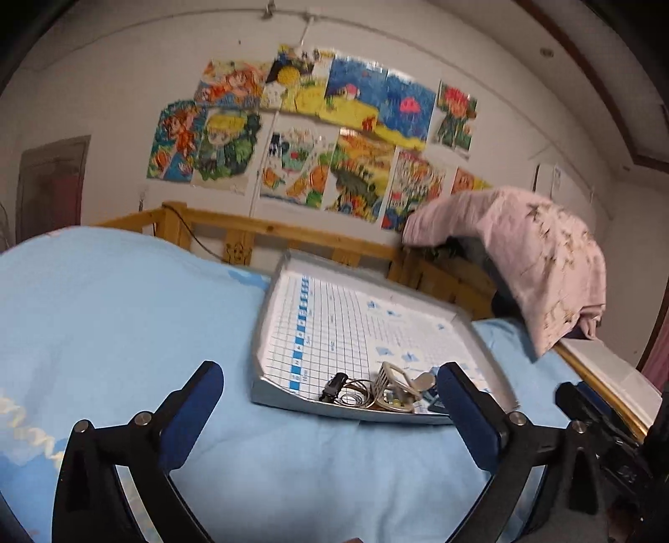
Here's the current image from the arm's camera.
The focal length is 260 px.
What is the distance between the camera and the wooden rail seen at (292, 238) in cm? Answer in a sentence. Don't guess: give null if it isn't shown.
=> The depth is 101.9 cm.
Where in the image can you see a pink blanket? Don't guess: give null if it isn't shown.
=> (543, 259)
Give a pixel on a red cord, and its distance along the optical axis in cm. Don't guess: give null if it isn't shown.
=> null
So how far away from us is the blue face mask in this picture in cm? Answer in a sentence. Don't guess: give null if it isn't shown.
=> null
